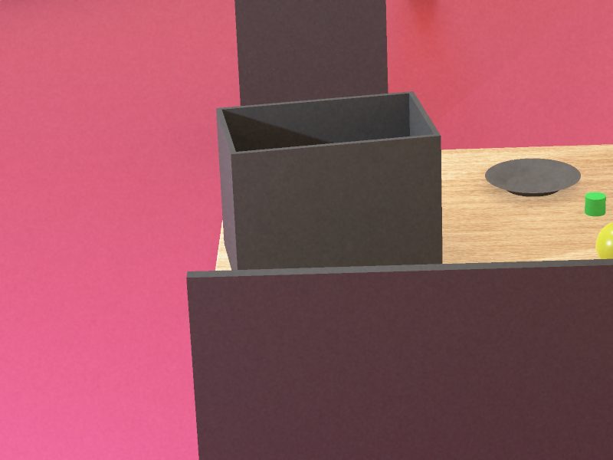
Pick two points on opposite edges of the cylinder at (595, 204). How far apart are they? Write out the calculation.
Actual span: about 3.8 cm
Edge pixels: (595, 192), (595, 215)
Span in pixels = 215 - 192 = 23 px
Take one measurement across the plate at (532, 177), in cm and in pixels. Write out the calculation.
Actual span: about 15.3 cm
Edge pixels: (485, 177), (580, 177)
Span in pixels = 580 - 485 = 95 px
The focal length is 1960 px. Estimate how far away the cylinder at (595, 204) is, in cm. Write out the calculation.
Depth = focal length * actual span / span in pixels = 1960 * 3.8 / 23 = 323.8 cm
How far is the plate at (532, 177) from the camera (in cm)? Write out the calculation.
Depth = focal length * actual span / span in pixels = 1960 * 15.3 / 95 = 315.7 cm
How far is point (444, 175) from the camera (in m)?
3.238
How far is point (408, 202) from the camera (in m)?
2.811
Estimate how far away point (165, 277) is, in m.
4.382
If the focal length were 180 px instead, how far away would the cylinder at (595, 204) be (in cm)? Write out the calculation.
Depth = focal length * actual span / span in pixels = 180 * 3.8 / 23 = 29.7 cm
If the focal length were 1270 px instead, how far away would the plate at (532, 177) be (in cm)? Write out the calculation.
Depth = focal length * actual span / span in pixels = 1270 * 15.3 / 95 = 204.5 cm
